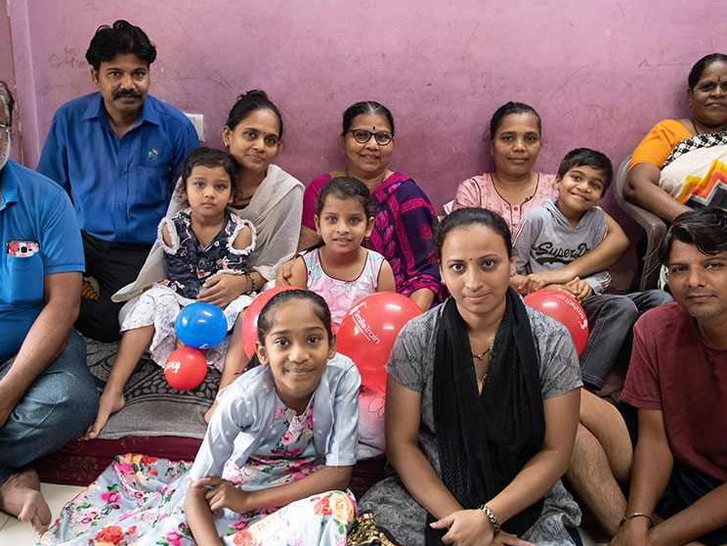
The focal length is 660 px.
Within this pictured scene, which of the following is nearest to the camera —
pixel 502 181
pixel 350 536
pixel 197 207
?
pixel 350 536

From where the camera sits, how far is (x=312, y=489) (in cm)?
192

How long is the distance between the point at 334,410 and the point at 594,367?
1.22 m

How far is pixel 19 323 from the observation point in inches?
92.7

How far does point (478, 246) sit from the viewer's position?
5.94 ft

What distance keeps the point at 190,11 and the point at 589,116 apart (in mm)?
2194

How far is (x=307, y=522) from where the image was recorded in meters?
1.77

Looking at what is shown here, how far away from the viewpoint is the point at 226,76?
3.47 metres

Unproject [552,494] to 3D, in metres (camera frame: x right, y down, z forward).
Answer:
(0.57, 0.66, 2.01)

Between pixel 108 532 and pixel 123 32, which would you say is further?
pixel 123 32

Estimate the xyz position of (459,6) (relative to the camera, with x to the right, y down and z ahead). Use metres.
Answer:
(0.50, -1.38, 3.38)

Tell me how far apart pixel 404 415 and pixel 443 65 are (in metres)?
2.18

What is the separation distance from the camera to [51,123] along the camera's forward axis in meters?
3.34

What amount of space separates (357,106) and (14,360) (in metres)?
1.89

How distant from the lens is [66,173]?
3169mm

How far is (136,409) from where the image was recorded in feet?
8.33

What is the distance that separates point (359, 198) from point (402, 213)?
0.60m

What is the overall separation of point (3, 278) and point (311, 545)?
1436 mm

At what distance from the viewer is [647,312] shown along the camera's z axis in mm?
2174

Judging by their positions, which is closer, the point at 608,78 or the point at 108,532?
the point at 108,532

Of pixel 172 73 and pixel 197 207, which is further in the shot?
pixel 172 73

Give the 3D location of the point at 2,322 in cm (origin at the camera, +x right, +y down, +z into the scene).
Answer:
(-129, 18, 233)

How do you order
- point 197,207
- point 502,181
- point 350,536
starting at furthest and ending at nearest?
point 502,181
point 197,207
point 350,536
